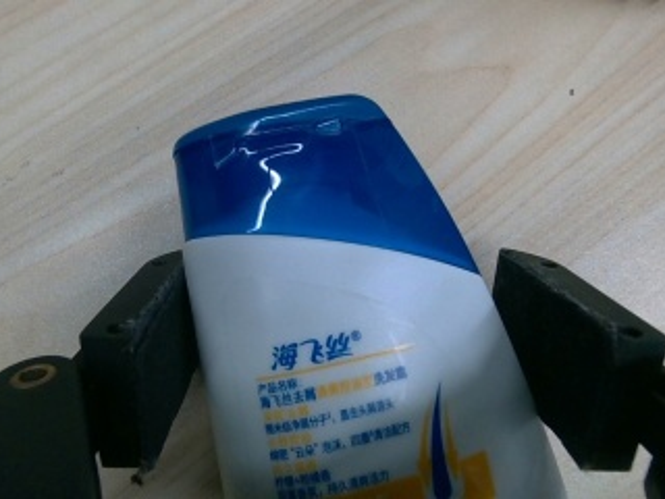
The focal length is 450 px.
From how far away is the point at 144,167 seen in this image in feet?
0.365

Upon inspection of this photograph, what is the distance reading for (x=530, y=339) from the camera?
84 mm

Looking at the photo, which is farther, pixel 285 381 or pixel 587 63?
pixel 587 63

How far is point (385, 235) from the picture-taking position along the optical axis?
77 mm

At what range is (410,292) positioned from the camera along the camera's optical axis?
0.075 meters

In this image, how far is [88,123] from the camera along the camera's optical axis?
11.2 centimetres

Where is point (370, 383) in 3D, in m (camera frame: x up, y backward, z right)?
(-0.020, -0.069, 0.006)

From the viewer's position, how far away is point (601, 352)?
0.223 ft

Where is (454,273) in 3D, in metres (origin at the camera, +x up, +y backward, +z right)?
(-0.004, -0.079, 0.021)

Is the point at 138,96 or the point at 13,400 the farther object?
the point at 138,96

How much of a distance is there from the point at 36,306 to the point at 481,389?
0.101m

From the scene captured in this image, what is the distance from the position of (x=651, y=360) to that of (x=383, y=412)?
38 mm

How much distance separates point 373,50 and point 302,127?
5.1 centimetres

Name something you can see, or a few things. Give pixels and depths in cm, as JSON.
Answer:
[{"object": "white-and-blue bottle", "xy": [325, 302], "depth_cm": 7.2}]

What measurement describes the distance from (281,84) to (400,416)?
8.6 centimetres

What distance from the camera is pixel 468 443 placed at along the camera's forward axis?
70 millimetres

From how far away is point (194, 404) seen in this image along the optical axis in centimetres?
9.2
